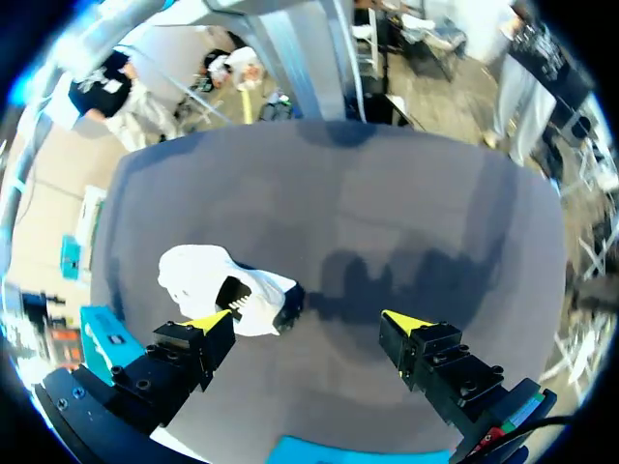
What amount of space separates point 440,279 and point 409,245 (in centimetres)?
7.8

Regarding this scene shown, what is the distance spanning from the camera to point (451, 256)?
0.270 meters

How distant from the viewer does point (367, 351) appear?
272mm

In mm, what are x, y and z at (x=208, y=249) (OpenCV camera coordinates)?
(-190, 26, 358)

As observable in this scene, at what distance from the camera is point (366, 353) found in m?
0.272

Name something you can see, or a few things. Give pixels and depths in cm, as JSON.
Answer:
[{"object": "shoe", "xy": [208, 285], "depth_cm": 24.7}]

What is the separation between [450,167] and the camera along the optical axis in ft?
0.969

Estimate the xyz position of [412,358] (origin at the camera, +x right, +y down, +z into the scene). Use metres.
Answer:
(0.045, 0.052, 0.068)

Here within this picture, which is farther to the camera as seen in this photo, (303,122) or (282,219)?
(303,122)

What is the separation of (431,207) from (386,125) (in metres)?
0.185

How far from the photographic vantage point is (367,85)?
896mm

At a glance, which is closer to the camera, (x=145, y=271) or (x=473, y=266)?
(x=473, y=266)

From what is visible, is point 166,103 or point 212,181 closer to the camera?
point 212,181

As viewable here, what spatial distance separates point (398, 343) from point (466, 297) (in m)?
0.275

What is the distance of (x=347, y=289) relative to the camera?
0.986 feet

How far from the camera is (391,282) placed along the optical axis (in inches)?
11.30

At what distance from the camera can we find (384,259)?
29.7cm

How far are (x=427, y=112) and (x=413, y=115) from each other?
0.148 m
